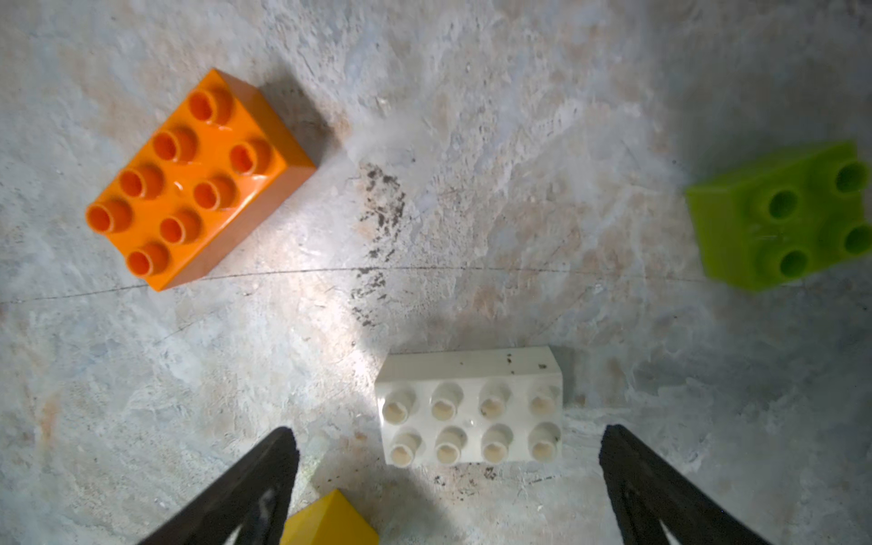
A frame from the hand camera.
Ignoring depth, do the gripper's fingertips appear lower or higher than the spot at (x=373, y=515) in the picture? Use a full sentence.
In the picture, the gripper's fingertips appear higher than the spot at (x=373, y=515).

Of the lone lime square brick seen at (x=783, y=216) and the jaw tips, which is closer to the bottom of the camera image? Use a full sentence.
The jaw tips are closer to the bottom edge than the lone lime square brick seen at (x=783, y=216).

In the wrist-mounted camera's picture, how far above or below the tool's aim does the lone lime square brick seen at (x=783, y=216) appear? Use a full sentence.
In the eye-in-hand camera, the up/down gap between the gripper's aim and the lone lime square brick seen at (x=783, y=216) is 62mm up.

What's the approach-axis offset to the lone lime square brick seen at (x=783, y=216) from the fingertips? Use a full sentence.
The fingertips would come level with the lone lime square brick seen at (x=783, y=216) after a forward move of 19mm.

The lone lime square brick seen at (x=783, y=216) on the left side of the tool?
Nope.

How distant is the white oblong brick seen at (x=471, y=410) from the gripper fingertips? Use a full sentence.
The gap from the gripper tips to the white oblong brick seen at (x=471, y=410) is around 16mm.

